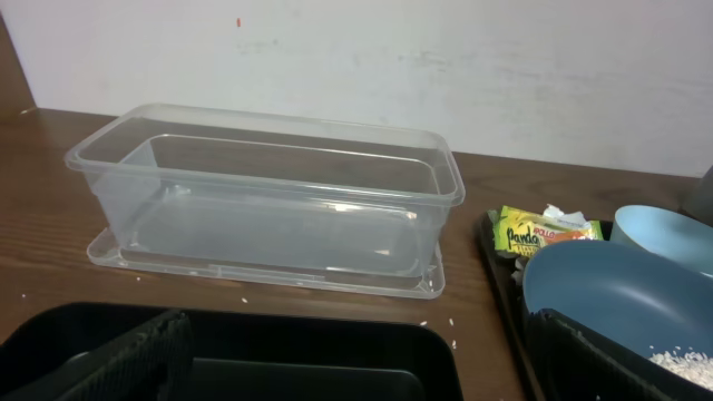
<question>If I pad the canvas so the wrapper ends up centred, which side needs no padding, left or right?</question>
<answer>Left</answer>
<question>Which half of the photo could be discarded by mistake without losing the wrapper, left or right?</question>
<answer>Left</answer>
